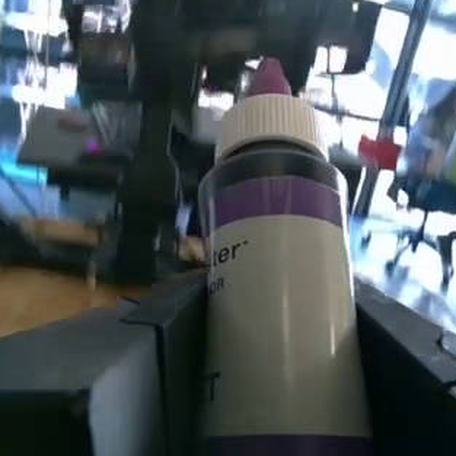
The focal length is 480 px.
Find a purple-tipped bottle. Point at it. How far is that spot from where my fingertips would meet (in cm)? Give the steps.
Where the fingertips would meet: at (275, 291), depth ≈ 10.9 cm
Purple-tipped bottle: at (287, 421), depth ≈ 7.5 cm
Ahead = object depth - fingertip depth = 7.5 - 10.9 = -3.4 cm
Right of the fingertips ≈ -0.1 cm
Down from the fingertips ≈ 1.5 cm
Total distance = √(ahead² + right² + down²) = √((-3.4)² + (-0.1)² + 1.5²) = 3.7 cm
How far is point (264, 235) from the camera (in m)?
0.087
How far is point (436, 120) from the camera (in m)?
2.563
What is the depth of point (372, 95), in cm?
345.7
